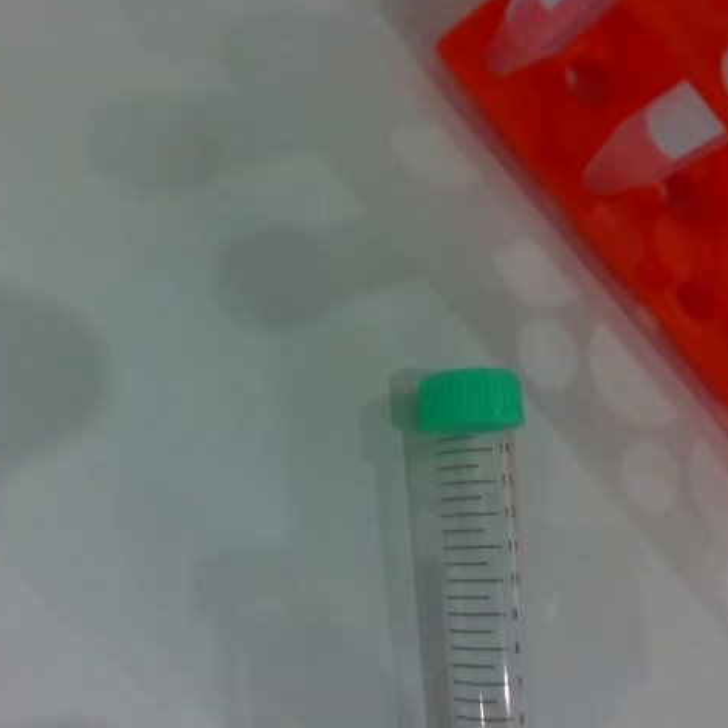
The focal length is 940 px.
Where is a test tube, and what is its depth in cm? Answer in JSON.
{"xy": [460, 448], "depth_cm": 19.3}
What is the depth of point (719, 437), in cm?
22.3
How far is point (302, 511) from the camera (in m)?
0.18
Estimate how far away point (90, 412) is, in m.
0.17
